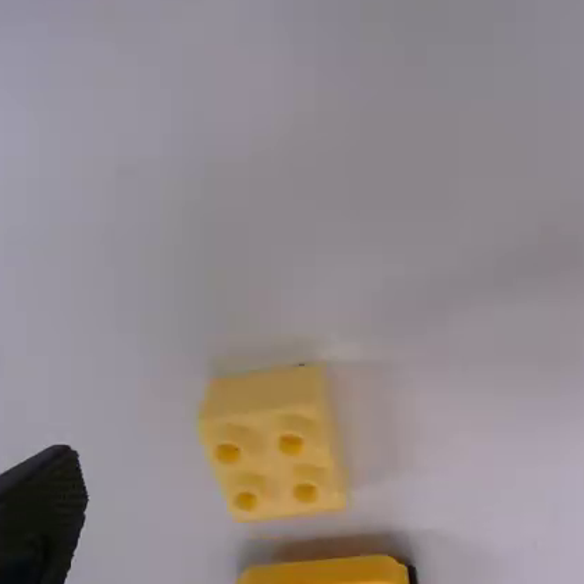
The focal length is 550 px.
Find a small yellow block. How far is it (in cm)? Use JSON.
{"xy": [355, 579], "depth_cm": 15.5}
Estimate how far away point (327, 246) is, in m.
0.135
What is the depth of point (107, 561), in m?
0.185
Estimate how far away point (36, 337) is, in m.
0.147
